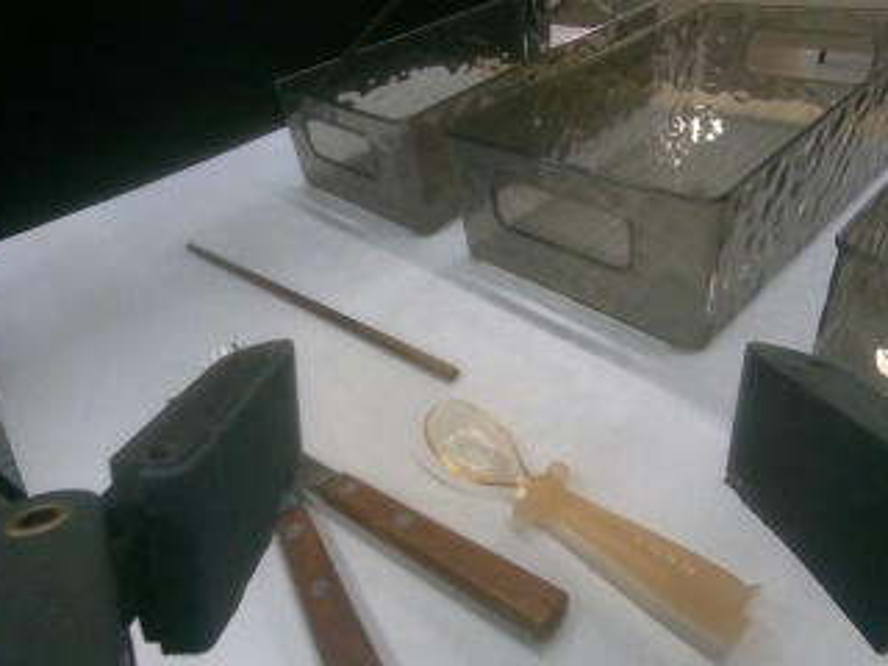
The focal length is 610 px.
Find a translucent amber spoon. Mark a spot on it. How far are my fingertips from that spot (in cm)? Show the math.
Where the fingertips would meet: at (507, 368), depth ≈ 11.2 cm
Translucent amber spoon: at (695, 598), depth ≈ 17.5 cm
Ahead = object depth - fingertip depth = 17.5 - 11.2 = 6.3 cm
Right of the fingertips ≈ 6.0 cm
Down from the fingertips ≈ 7.1 cm
Straight-line distance = sqrt(ahead^2 + right^2 + down^2) = sqrt(6.3^2 + 6.0^2 + 7.1^2) = 11.2 cm
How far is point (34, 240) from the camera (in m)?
0.464
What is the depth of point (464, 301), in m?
0.326
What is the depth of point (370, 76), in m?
0.478
